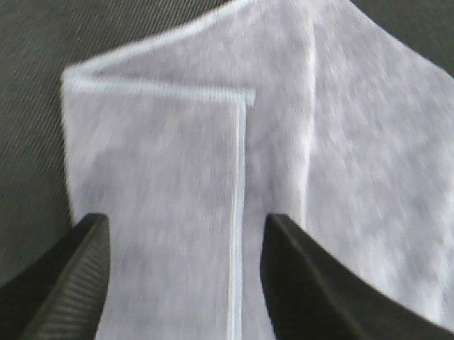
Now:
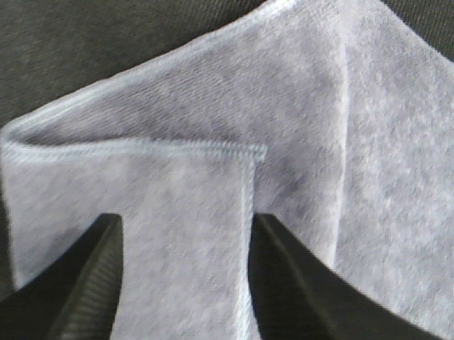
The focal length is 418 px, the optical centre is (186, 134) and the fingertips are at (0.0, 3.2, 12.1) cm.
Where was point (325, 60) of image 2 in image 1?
[297, 30]
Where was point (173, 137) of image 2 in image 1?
[186, 85]
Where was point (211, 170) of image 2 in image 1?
[213, 110]
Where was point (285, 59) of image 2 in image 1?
[269, 29]
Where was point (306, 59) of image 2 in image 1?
[284, 29]
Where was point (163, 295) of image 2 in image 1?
[176, 206]
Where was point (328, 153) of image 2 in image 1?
[301, 99]
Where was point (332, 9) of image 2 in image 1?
out of view
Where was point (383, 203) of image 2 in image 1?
[346, 145]
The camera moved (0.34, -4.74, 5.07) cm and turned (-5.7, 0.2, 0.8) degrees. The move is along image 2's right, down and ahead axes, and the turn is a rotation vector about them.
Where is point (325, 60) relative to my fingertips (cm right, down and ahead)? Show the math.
Same point in image 1: (297, 30)
Lens distortion: small
Corrected for the turn = (297, 30) rotated by (5.7, -0.2, -0.8) degrees = (297, -17)
Disparity in y = -17 - 60 = -77 px
Pixels from centre = -17 - 134 = -151 px
Depth = (focal length * move down - pixels from centre * move ahead) / disparity = (418 * (-4.74) - (-151) * 5.07) / (-77) = (-1981.32 - (-765.57)) / (-77) = -1215.75 / (-77) = 15.8 cm
Right of the camera = (x - centre x) * depth / focal length = (325 - 186) * 15.8 / 418 = 5.3 cm
Down from the camera = (y - centre y) * depth / focal length = (60 - 134) * 15.8 / 418 = -2.8 cm
Offset = (right, down, depth) - fingertips = (5.3, -2.8, 15.8) - (0.0, 3.2, 12.1) = (5.3, -6.0, 3.7) cm
Is that point where the fingertips would close? no
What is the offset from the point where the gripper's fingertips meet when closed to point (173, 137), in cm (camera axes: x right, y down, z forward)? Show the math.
Same point in image 1: (186, 85)
Lens distortion: small
Corrected for the turn = (186, 85) rotated by (5.7, -0.2, -0.8) degrees = (184, 42)
Disparity in y = 42 - 137 = -95 px
Pixels from centre = 42 - 134 = -92 px
Depth = (focal length * move down - pixels from centre * move ahead) / disparity = (418 * (-4.74) - (-92) * 5.07) / (-95) = (-1981.32 - (-466.44)) / (-95) = -1514.88 / (-95) = 15.9 cm
Right of the camera = (x - centre x) * depth / focal length = (173 - 186) * 15.9 / 418 = -0.5 cm
Down from the camera = (y - centre y) * depth / focal length = (137 - 134) * 15.9 / 418 = 0.1 cm
Offset = (right, down, depth) - fingertips = (-0.5, 0.1, 15.9) - (0.0, 3.2, 12.1) = (-0.5, -3.1, 3.8) cm
Is that point where the fingertips would close? no
